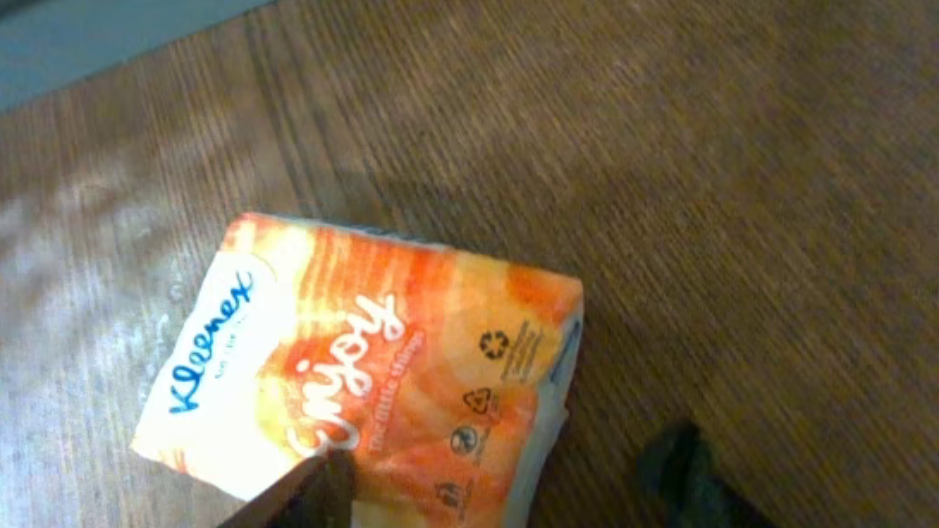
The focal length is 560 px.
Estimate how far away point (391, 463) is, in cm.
9.2
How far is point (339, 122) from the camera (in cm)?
15.2
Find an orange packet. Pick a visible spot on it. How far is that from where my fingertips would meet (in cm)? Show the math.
Where the fingertips would meet: at (492, 492), depth: about 9.5 cm
Orange packet: at (374, 346), depth: about 9.5 cm
Ahead = object depth - fingertip depth = 9.5 - 9.5 = 0.0 cm
Right of the fingertips: about -2.0 cm
Down from the fingertips: about -2.5 cm
Distance = sqrt(ahead^2 + right^2 + down^2) = sqrt(0.0^2 + (-2.0)^2 + (-2.5)^2) = 3.2 cm
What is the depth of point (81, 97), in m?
0.181
